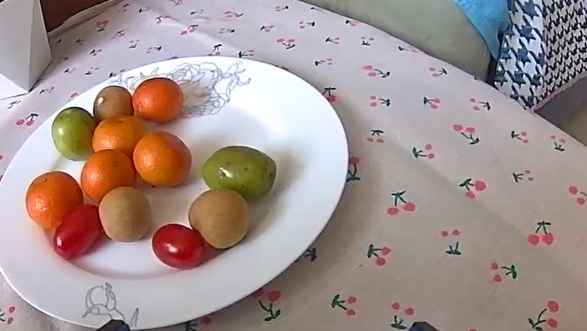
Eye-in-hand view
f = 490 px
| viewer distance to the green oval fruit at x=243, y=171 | 228 mm. |
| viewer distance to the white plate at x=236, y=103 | 297 mm. |
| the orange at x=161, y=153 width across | 30 mm. |
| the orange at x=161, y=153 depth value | 239 mm. |
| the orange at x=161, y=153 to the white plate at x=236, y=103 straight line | 77 mm. |
